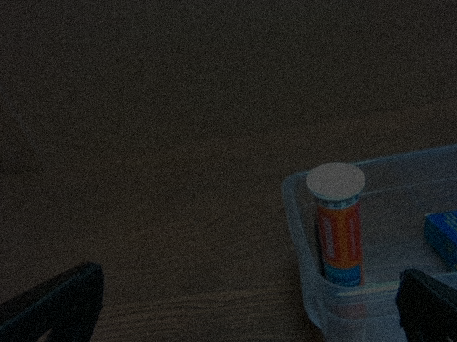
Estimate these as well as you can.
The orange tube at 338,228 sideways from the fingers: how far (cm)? 5.4 centimetres to the right
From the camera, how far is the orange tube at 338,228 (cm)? 18.6 centimetres
